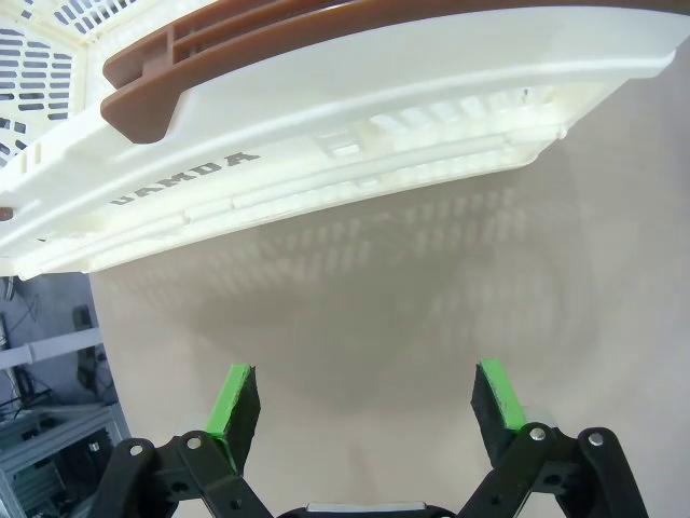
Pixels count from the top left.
Q1. Identify the one closer to the camera: point (534, 163) or point (83, 103).
Options: point (83, 103) | point (534, 163)
A1. point (534, 163)

Q2. From point (594, 376), how far is point (265, 476)?
Options: 10.4 inches | 19.9 inches
A2. 10.4 inches

Q3. Estimate the distance that separates point (402, 245) and point (83, 103).
Options: 52.4 inches | 6.5 inches | 26.1 inches | 13.0 inches
A3. 13.0 inches

Q4. Estimate how far from the lens point (594, 376) is.
Options: 34.3 inches | 9.2 inches | 14.2 inches | 22.1 inches
A4. 9.2 inches

Q5. Which one is more in the foreground, point (61, 406) or point (402, 245)?
Options: point (402, 245) | point (61, 406)
A5. point (402, 245)

Q6. Estimate the distance that separates point (387, 281) and point (534, 163).
Options: 21.0 inches | 13.1 inches | 8.2 inches | 5.1 inches
A6. 5.1 inches

